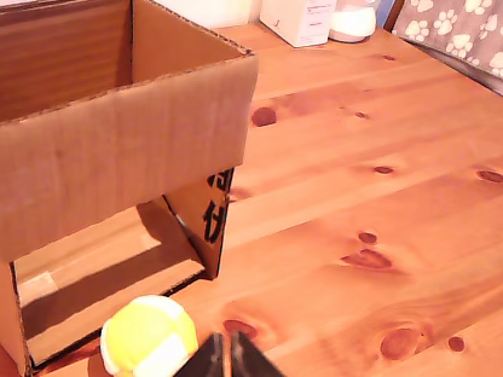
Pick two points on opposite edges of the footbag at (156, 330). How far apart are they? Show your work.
Real size ≈ 5.7 cm
Opposite edges: (113, 376), (181, 305)
Size in pixels = √((181 − 113)² + (376 − 305)²) = 98 px
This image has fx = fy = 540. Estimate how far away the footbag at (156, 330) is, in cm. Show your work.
Distance = focal length × real size ÷ size in pixels = 540 × 5.7 ÷ 98 = 31.4 cm
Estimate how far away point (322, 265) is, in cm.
42.4
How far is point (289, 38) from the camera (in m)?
0.707
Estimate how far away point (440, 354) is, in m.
0.371
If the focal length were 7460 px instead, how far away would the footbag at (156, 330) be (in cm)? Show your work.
Distance = focal length × real size ÷ size in pixels = 7460 × 5.7 ÷ 98 = 433.9 cm
